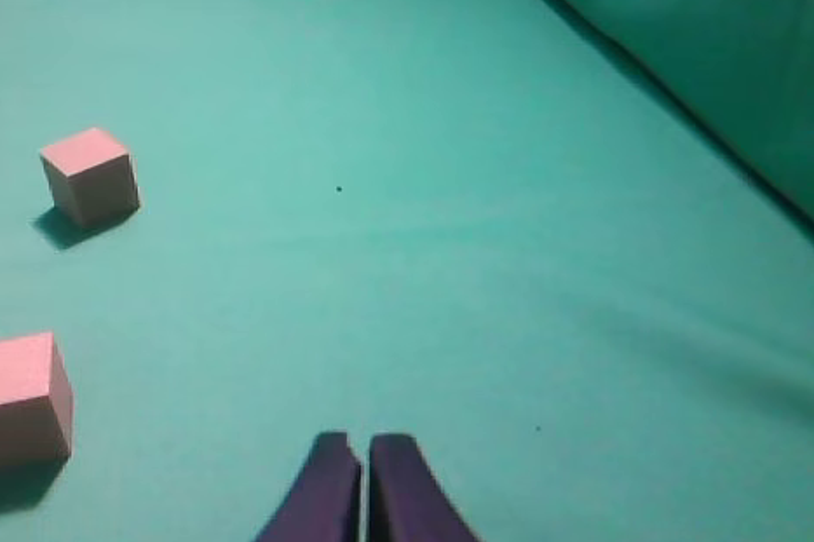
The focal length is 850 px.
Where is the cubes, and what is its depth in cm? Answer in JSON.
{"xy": [88, 176], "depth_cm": 38.0}
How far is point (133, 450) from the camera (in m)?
0.290
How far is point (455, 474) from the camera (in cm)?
27.5
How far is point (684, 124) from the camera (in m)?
0.439
